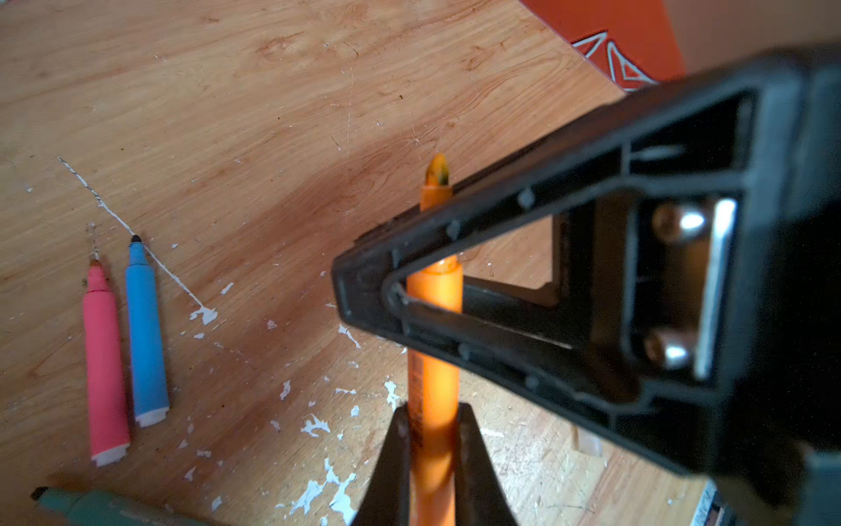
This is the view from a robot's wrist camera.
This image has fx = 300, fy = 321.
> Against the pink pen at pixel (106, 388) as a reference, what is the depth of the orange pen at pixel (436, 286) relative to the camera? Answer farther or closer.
Closer.
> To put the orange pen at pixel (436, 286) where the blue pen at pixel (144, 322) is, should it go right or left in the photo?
Left.
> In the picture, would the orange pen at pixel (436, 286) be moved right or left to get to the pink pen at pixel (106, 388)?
Left.
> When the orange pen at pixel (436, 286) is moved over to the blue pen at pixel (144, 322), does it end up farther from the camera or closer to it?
Farther.
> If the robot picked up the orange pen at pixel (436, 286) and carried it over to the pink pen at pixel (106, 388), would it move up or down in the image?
Down.
